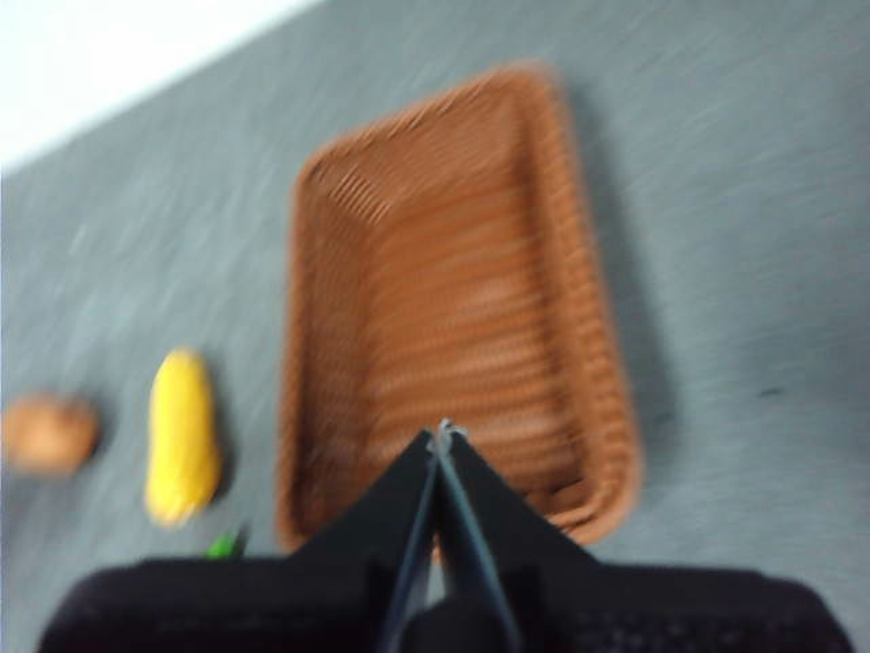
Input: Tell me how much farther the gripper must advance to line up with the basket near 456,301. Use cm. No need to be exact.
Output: The along-axis distance from the fingertips to the basket near 456,301 works out to 26 cm.
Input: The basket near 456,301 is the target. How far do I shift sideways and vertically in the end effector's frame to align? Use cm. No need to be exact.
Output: The alignment correction needed for the basket near 456,301 in gripper coordinates is 1 cm right and 6 cm down.
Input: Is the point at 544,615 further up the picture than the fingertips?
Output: No.
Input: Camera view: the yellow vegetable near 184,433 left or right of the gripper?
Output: Horizontally, the yellow vegetable near 184,433 is offset from the gripper to the left.
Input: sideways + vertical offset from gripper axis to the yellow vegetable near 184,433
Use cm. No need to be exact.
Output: To line the gripper up with the yellow vegetable near 184,433 in its own frame, it should move 18 cm left and 16 cm down.
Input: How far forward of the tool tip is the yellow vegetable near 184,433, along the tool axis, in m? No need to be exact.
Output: The approach-axis offset between the TCP and the yellow vegetable near 184,433 is 0.26 m.
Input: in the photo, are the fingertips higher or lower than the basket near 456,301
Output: In the photo, the fingertips appear lower than the basket near 456,301.
